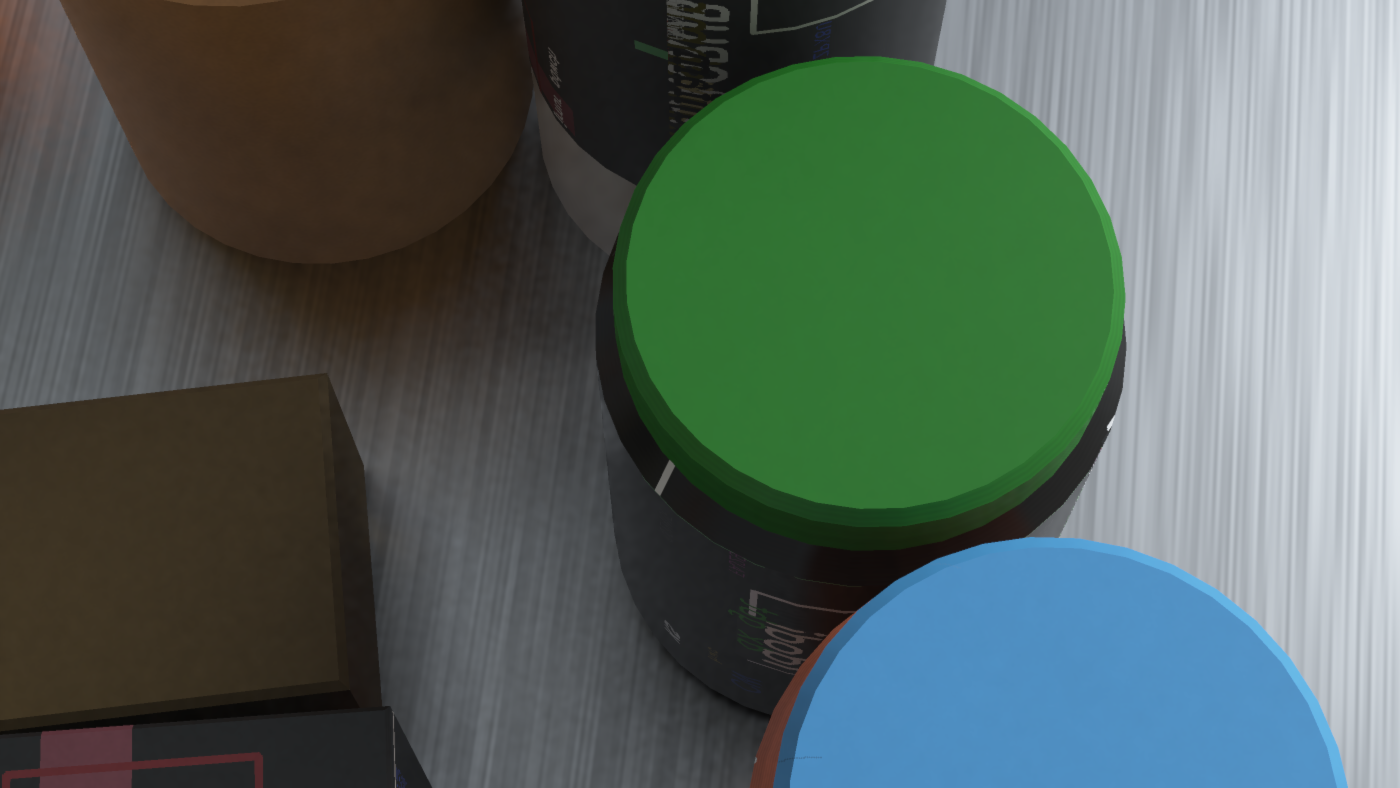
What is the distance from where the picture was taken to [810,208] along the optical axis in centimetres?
34.1

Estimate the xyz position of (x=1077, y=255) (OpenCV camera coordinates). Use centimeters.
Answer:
(5.4, -2.0, 33.9)

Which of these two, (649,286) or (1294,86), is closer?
(649,286)

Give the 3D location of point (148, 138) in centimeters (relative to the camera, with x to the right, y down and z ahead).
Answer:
(-10.1, -4.7, 43.3)

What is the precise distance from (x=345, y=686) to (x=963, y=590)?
12.0 cm

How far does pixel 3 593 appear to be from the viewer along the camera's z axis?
0.386 m

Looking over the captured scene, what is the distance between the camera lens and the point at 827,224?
1.117 feet

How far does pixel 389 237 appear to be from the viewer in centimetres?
45.8

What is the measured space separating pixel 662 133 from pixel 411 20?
0.150 ft

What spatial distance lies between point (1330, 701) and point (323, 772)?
7.39 inches

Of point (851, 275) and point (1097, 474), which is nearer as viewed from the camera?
point (851, 275)

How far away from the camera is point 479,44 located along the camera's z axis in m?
0.423

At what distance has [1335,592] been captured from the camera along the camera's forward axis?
1.442 feet

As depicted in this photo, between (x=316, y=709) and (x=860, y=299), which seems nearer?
(x=860, y=299)

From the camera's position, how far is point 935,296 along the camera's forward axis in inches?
13.24

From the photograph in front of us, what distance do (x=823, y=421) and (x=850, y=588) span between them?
2.8 centimetres

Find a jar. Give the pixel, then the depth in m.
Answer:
(846,353), 0.333 m

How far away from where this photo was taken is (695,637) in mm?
402
